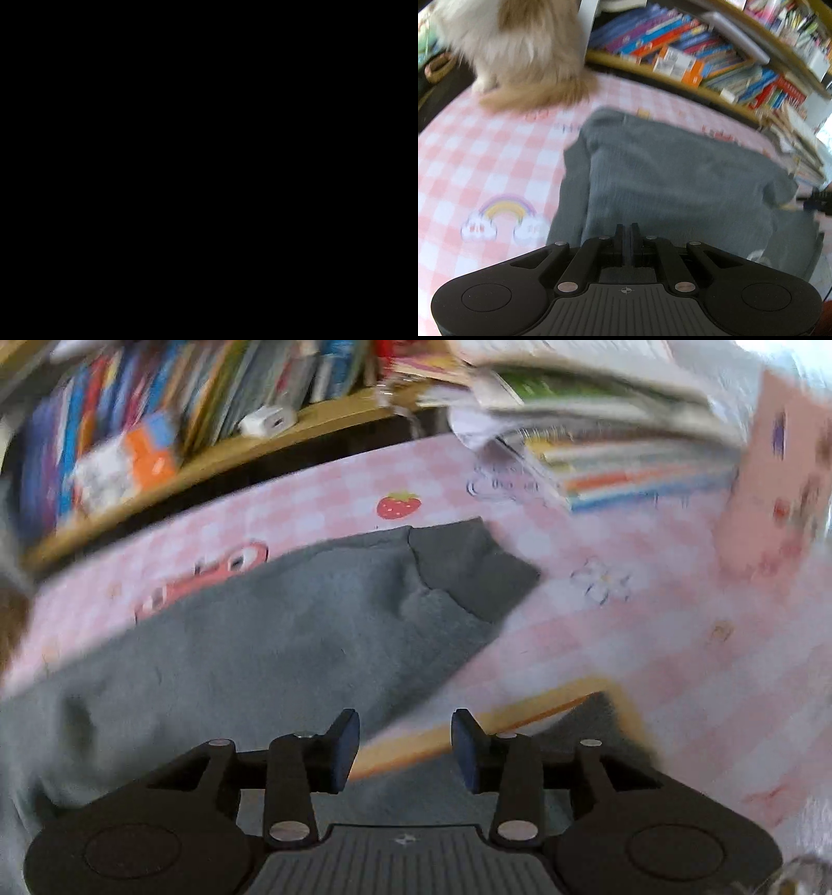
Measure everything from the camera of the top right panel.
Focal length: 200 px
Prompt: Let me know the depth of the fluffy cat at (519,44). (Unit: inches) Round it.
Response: 10 in

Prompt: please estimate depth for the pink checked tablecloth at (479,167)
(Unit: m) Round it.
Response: 0.20 m

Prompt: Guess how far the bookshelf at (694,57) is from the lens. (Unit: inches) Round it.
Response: 20 in

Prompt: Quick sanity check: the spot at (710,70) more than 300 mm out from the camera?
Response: yes

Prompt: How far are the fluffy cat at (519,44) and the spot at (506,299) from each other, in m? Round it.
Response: 0.35 m

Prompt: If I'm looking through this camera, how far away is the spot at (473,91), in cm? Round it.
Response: 29 cm

